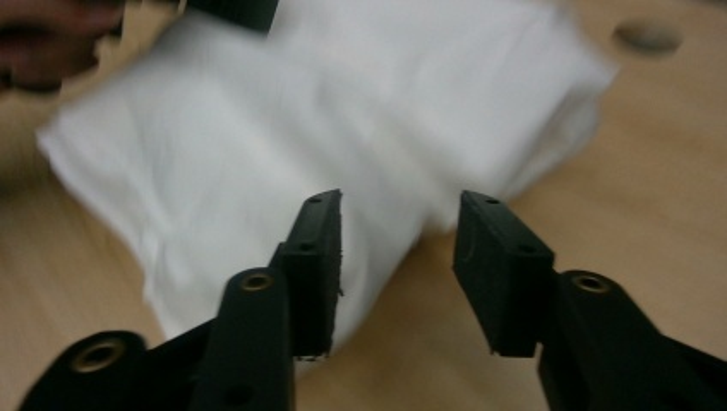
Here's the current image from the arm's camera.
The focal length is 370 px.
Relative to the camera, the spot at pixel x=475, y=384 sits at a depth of 17 centimeters.
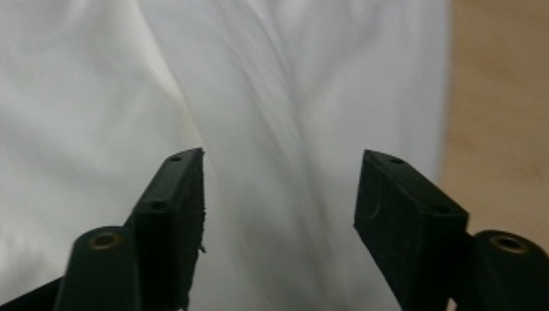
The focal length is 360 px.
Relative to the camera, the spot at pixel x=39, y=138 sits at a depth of 17 centimeters.
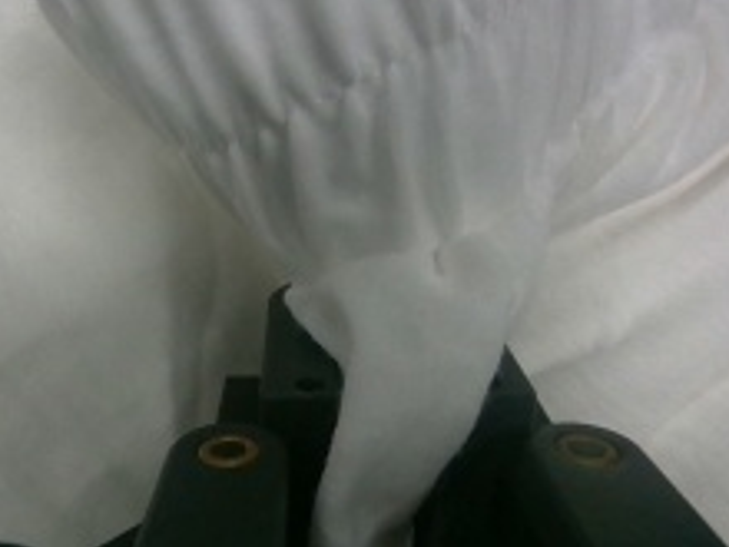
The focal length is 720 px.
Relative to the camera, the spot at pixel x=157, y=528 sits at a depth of 6 centimeters.
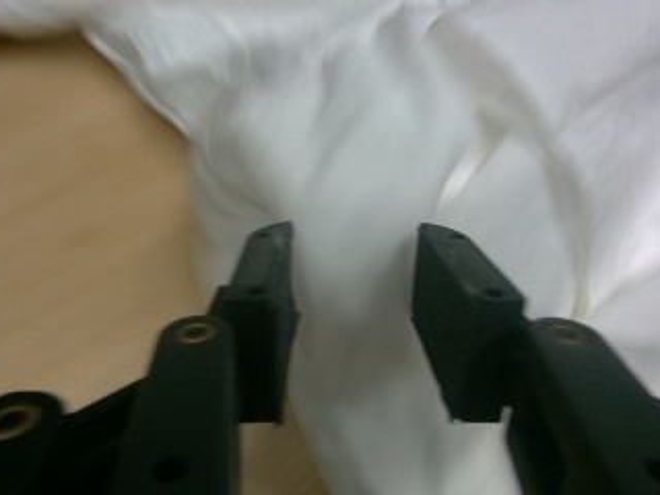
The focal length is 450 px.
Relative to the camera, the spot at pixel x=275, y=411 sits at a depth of 8 centimeters.
